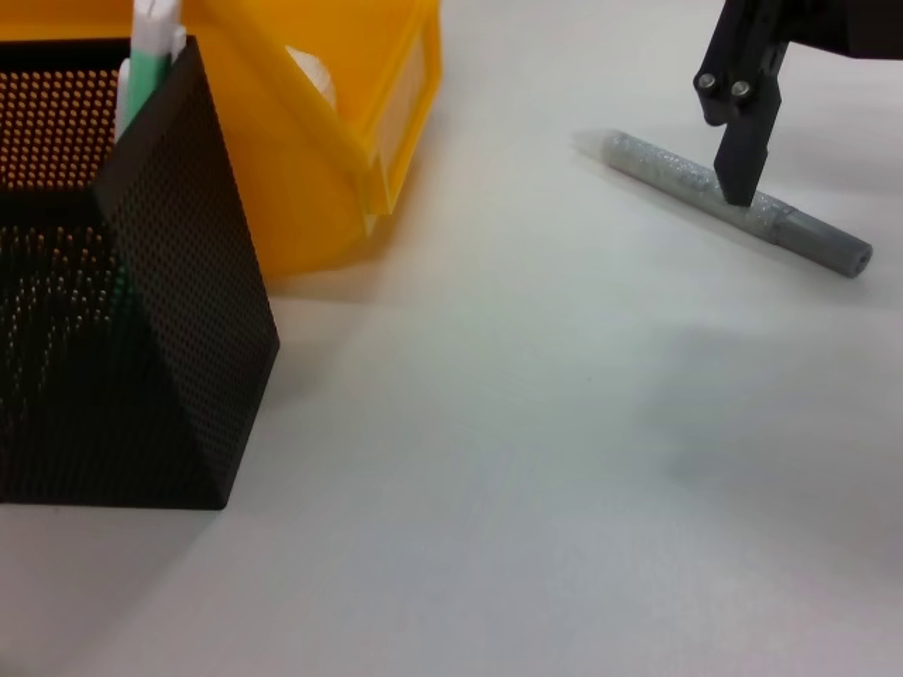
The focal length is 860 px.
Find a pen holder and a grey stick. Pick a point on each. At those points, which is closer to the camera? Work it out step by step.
Pen holder: pixel (138, 349), depth ~ 20.5 cm
Grey stick: pixel (776, 222), depth ~ 31.4 cm
Compare the depths: 20.5 < 31.4
Closer: pen holder
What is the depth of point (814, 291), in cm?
30.1
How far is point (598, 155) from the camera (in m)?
0.377
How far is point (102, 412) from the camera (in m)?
0.223
